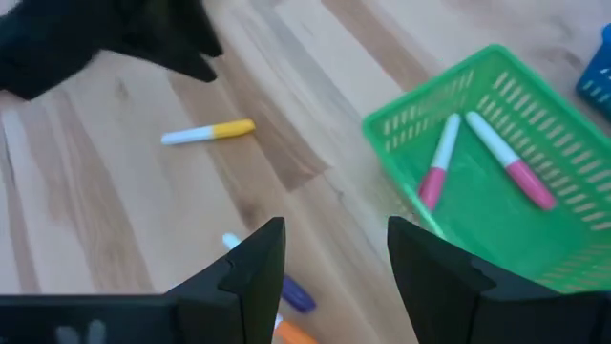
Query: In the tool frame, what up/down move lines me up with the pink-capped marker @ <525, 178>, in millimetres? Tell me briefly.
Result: It's 23 millimeters down in the gripper's frame.
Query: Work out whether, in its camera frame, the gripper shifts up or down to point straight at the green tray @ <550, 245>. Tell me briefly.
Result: Down, toward the green tray.
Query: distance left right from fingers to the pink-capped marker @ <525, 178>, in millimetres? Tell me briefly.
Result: From here, 143 millimeters right.
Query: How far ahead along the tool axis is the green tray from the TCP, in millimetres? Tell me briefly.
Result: The green tray is 85 millimeters ahead.
